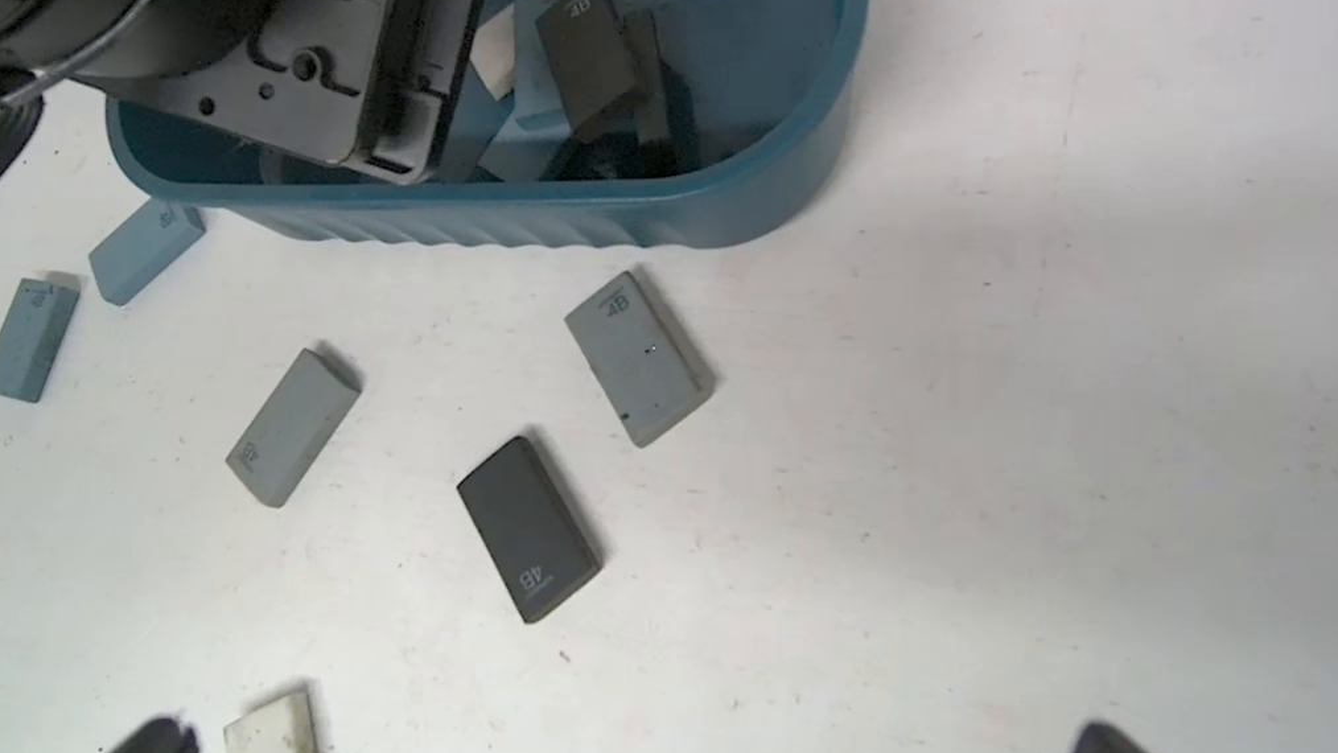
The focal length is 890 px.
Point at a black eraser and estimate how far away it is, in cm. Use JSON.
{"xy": [510, 494], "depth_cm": 26.4}
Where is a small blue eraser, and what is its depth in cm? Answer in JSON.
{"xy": [42, 301], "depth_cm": 35.8}
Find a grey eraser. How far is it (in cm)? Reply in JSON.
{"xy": [307, 407], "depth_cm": 29.9}
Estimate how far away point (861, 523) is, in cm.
23.8
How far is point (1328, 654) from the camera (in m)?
0.198
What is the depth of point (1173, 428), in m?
0.221
